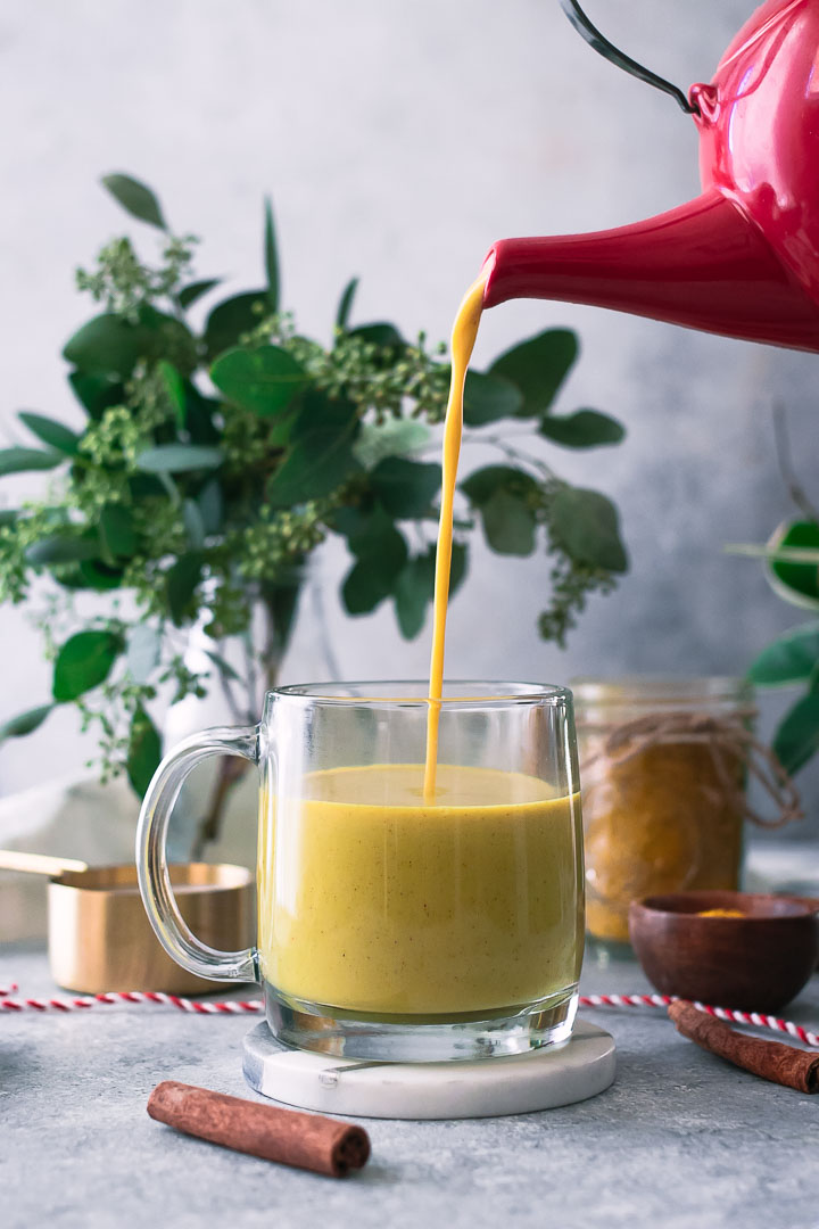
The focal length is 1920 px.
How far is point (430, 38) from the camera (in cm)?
93.0
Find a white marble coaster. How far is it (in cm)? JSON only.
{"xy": [431, 1079], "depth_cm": 50.7}
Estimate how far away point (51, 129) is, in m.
0.93
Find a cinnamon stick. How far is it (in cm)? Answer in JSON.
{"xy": [261, 1130], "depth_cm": 48.0}
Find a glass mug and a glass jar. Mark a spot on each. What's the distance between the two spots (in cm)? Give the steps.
Glass mug: at (398, 871), depth ≈ 51.6 cm
Glass jar: at (659, 789), depth ≈ 70.5 cm
Offset across the image ≈ 9.5 cm
Depth offset = 70.5 − 51.6 = 18.9 cm
Straight-line distance = √(offset across the image² + depth offset²) = √(9.5² + 18.9²) = 21.2 cm
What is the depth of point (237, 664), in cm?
75.7
